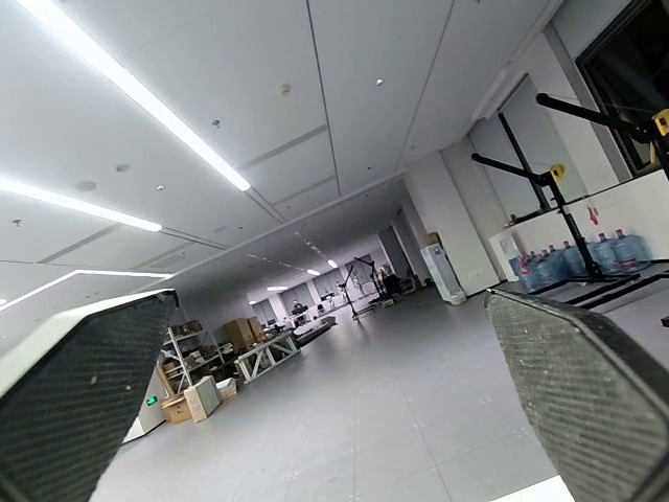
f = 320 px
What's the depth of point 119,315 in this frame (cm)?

7.1

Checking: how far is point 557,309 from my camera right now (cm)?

6.8

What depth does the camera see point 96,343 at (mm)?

64

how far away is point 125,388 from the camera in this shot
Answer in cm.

7.7

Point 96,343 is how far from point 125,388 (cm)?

1.9

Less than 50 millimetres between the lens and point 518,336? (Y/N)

N

